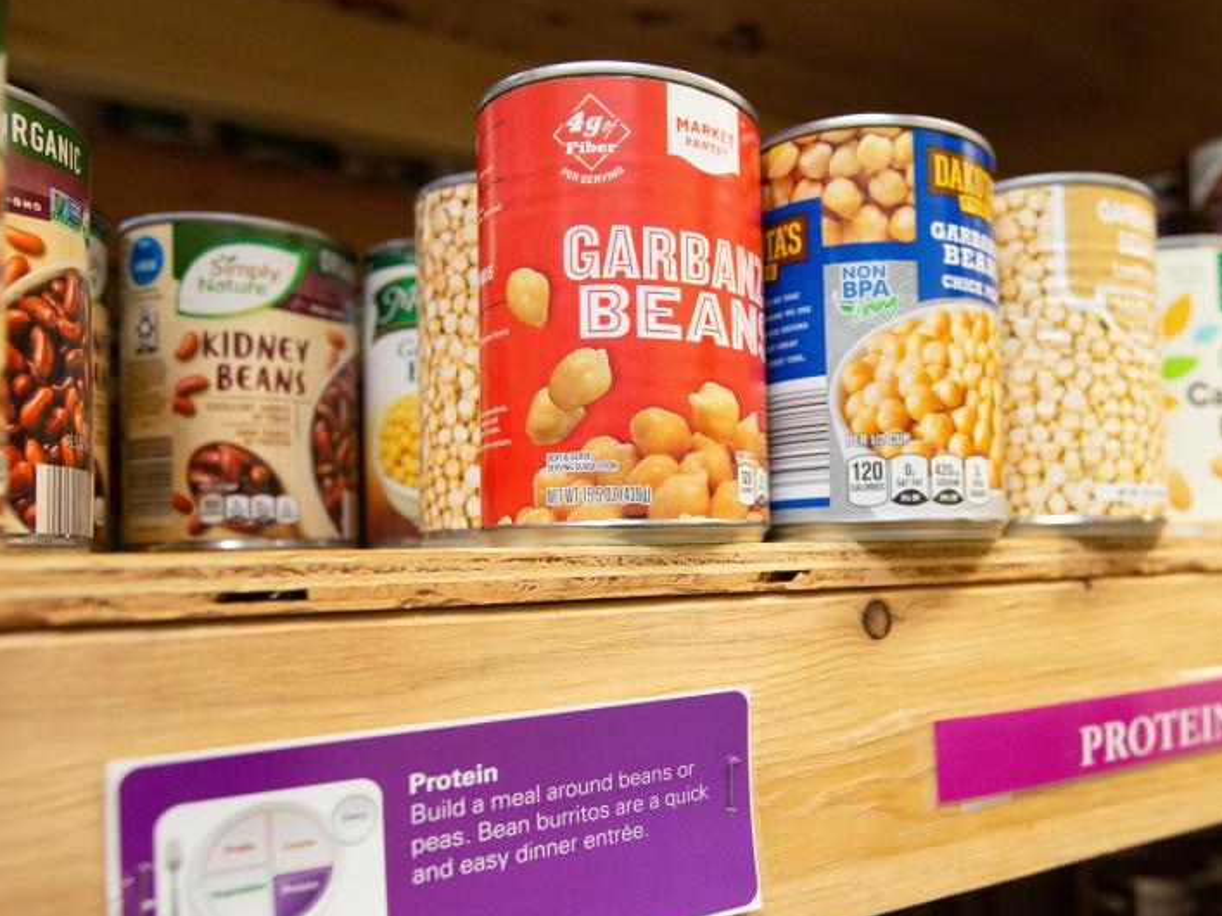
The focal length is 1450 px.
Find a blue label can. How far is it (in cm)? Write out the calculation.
Position in the image: (882, 329)
Opposite edges: (871, 114), (892, 536)
Span in the image = √((892 - 871)² + (536 - 114)²) = 423 px
True span ≈ 11.8 cm
Depth = focal length · true span / span in the image = 1450 · 11.8 / 423 = 40.4 cm
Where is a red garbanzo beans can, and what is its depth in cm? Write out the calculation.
Position in the image: (619, 308)
Opposite edges: (609, 63), (633, 540)
Span in the image = √((633 - 609)² + (540 - 63)²) = 478 px
True span ≈ 12.1 cm
Depth = focal length · true span / span in the image = 1450 · 12.1 / 478 = 36.7 cm
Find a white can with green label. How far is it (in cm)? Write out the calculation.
Position in the image: (389, 394)
Opposite edges: (389, 242), (393, 543)
Span in the image = √((393 - 389)² + (543 - 242)²) = 301 px
True span ≈ 9.6 cm
Depth = focal length · true span / span in the image = 1450 · 9.6 / 301 = 46.2 cm
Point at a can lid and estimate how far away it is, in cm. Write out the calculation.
Position in the image: (616, 71)
Opposite edges: (502, 78), (757, 113)
Span in the image = √((757 - 502)² + (113 - 78)²) = 257 px
True span ≈ 6.5 cm
Depth = focal length · true span / span in the image = 1450 · 6.5 / 257 = 36.7 cm
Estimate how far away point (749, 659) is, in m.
0.385
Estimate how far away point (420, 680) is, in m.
0.339
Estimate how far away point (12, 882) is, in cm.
29.6
